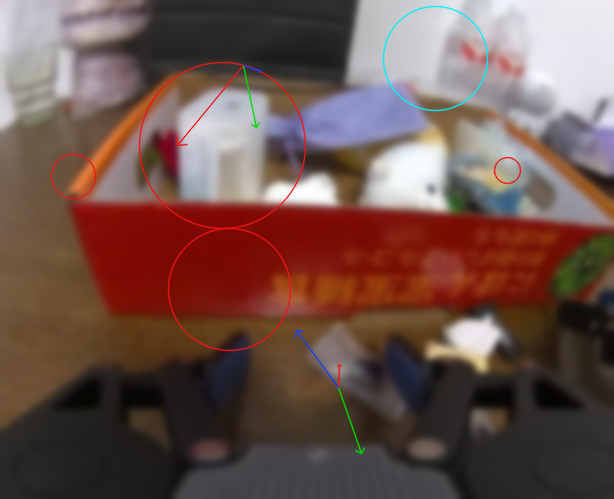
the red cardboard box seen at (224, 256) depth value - 15.6 centimeters
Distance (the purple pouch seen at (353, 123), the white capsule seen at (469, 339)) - 19.7 centimeters
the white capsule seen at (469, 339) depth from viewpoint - 17.5 centimeters
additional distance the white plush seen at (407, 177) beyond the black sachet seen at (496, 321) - 5.4 centimeters
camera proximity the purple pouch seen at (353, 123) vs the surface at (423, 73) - The purple pouch seen at (353, 123)
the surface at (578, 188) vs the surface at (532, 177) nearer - The surface at (578, 188)
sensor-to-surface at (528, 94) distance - 50.1 centimeters
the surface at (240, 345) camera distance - 13.1 centimeters
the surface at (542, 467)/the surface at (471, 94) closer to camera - The surface at (542, 467)
